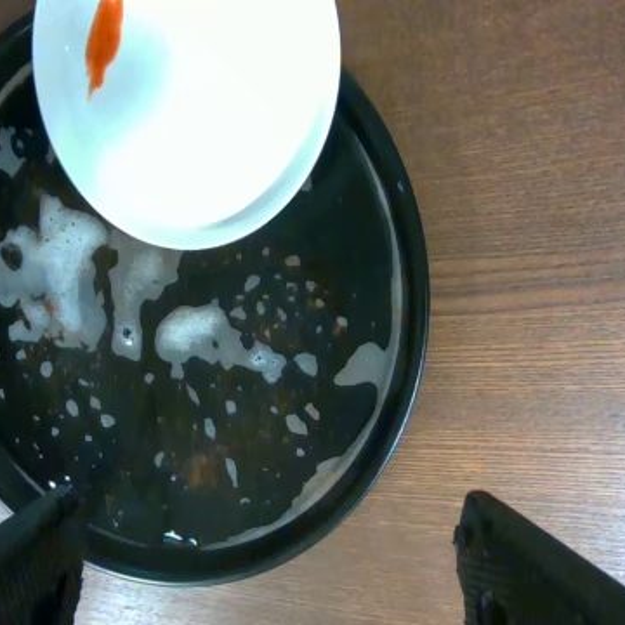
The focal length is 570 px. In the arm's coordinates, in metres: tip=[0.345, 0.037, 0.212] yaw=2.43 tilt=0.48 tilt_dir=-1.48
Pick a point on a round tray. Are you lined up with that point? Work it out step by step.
Round tray: pixel (414, 297)
Where the gripper would land: (410, 342)
Offset right in the picture ~ 0.000 m
Offset up in the picture ~ 0.023 m
Picture right, in the arm's axes = (cos(yaw), sin(yaw)) = (cos(2.43), sin(2.43)) = (-0.757, 0.653)
Picture up, in the arm's axes = (-sin(yaw), cos(yaw)) = (-0.653, -0.757)
Move = offset right * picture right + offset up * picture up = 0.000 * (-0.757, 0.653) + 0.023 * (-0.653, -0.757) = (-0.015, -0.017) m
New position = tip + move = (0.345, 0.037) + (-0.015, -0.017) = (0.330, 0.020) m
Distance to move = sqrt((-0.015)**2 + (-0.017)**2) = 0.023 m
Lined up (within 0.02 m)? 0.023 >= 0.02, so no
